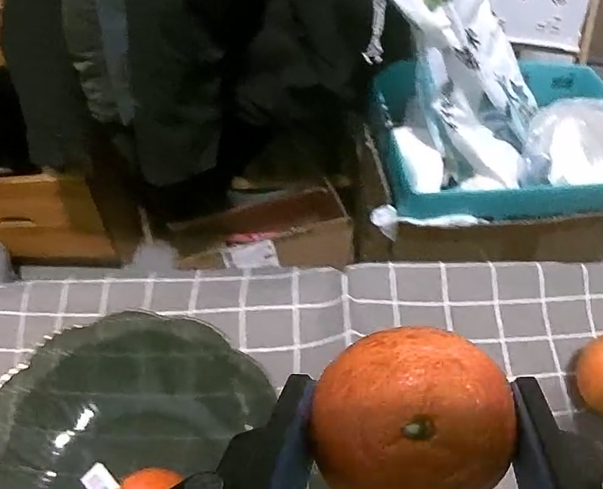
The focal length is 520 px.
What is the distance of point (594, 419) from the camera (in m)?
0.321

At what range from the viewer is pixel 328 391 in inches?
4.02

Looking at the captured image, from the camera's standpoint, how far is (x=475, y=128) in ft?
1.889

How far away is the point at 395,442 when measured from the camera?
0.088 meters

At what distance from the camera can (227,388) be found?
1.098 feet

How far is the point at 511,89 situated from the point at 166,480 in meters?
0.610

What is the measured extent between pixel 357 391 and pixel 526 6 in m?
0.761

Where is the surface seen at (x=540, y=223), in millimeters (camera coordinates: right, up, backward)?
(273, 25, -549)

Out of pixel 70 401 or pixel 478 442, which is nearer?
pixel 478 442

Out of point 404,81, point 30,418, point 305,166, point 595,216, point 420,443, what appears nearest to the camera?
point 420,443

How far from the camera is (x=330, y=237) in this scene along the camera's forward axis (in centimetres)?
77.7

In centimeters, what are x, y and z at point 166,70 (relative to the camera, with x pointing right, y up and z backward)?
(-14.8, 18.2, -51.4)

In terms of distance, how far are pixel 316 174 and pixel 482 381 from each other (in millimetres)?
833

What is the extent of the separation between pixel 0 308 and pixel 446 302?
0.388 meters

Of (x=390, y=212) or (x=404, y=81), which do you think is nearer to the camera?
(x=390, y=212)

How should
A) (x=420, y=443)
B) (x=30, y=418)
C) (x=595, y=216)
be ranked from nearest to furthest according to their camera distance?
(x=420, y=443), (x=30, y=418), (x=595, y=216)

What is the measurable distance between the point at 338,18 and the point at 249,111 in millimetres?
185

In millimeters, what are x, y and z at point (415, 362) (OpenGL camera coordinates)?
(22, -23, -97)

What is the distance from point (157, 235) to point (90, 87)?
0.429 metres

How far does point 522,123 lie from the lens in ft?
1.873

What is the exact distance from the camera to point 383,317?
0.380m

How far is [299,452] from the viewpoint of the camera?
0.097m

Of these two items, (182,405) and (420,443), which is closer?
(420,443)
